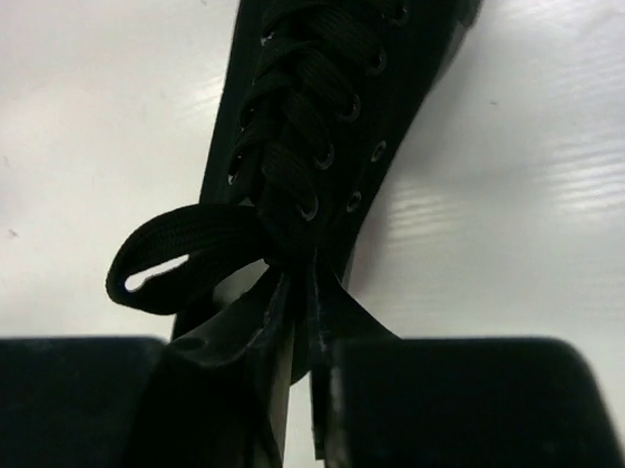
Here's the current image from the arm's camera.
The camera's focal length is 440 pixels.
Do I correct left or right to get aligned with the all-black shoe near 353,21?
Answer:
Right
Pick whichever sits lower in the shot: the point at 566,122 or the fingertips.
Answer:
The fingertips
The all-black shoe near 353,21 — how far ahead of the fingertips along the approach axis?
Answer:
5.4 cm
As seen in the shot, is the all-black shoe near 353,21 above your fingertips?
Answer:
Yes
